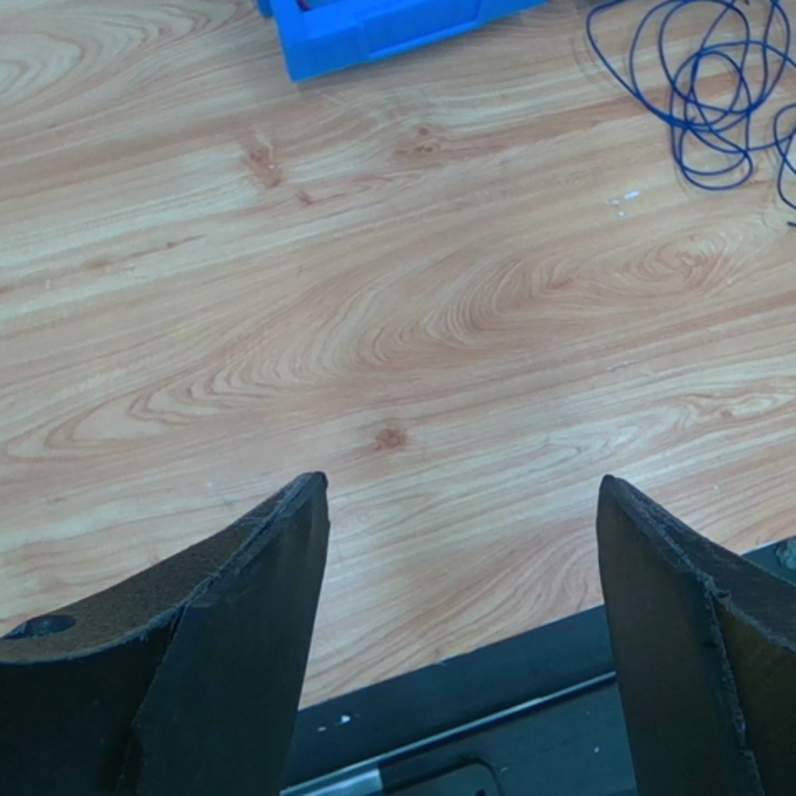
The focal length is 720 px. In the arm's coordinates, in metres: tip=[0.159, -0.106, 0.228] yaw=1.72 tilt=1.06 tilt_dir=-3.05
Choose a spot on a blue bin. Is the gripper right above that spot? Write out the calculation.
Blue bin: at (340, 33)
Going straight down, the gripper lands at: (425, 519)
Error right in the picture ≈ -0.049 m
Error up in the picture ≈ 0.241 m
Picture right, in the arm's axes = (cos(yaw), sin(yaw)) = (cos(1.72), sin(1.72)) = (-0.149, 0.989)
Picture up, in the arm's axes = (-sin(yaw), cos(yaw)) = (-0.989, -0.149)
Move = error right × picture right + error up × picture up = -0.049 × (-0.149, 0.989) + 0.241 × (-0.989, -0.149) = (-0.231, -0.084) m
New position = tip + move = (0.159, -0.106) + (-0.231, -0.084) = (-0.072, -0.190) m
Length of the move = √((-0.231)² + (-0.084)²) = 0.246 m
Lined up (within 0.02 m)? 0.246 ≥ 0.02, so no
